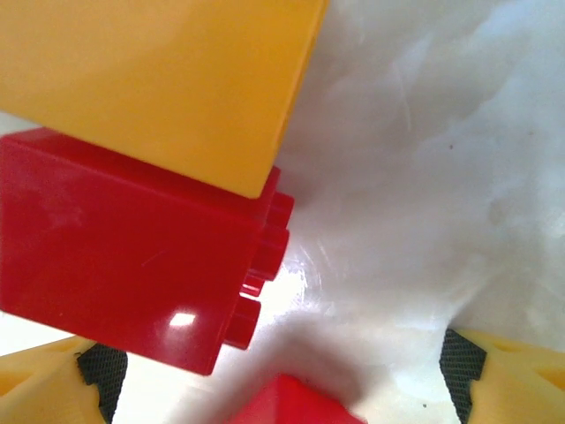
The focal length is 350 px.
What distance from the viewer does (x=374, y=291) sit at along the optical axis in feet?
0.288

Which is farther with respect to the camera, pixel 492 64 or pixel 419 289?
pixel 419 289

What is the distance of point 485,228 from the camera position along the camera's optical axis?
0.079 meters

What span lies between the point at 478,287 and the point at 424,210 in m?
0.026

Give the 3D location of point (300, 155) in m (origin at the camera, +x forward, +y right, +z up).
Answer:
(0.076, 0.004, 0.013)

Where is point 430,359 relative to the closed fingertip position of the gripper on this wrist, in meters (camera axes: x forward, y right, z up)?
(0.001, 0.040, -0.004)

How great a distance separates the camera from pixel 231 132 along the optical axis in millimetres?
44

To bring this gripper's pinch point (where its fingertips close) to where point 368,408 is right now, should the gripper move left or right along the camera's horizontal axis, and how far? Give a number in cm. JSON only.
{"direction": "right", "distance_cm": 2.5}

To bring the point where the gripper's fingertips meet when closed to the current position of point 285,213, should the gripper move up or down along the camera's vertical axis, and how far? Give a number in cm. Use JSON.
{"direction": "up", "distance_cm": 3.6}

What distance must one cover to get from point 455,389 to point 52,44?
0.107 m

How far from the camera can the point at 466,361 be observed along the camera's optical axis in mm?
82

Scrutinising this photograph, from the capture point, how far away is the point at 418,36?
6.5cm

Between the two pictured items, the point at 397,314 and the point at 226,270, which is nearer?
the point at 226,270

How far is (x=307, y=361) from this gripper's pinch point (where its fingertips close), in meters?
0.011

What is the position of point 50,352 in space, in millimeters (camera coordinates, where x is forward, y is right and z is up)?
(76, -51, -30)

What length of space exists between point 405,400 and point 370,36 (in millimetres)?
97

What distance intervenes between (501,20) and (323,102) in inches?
1.39

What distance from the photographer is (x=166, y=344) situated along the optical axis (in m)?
0.059

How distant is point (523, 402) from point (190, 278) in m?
0.065

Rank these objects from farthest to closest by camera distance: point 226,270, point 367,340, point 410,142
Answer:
point 367,340, point 410,142, point 226,270

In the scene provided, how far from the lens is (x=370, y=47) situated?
0.067m

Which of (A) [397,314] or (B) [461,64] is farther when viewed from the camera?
(A) [397,314]

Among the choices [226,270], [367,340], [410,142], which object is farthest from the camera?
[367,340]

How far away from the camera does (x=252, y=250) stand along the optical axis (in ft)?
0.169

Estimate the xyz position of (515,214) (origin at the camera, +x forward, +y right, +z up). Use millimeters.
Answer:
(77, 52, 0)

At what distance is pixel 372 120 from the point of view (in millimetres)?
72

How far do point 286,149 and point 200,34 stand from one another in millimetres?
38
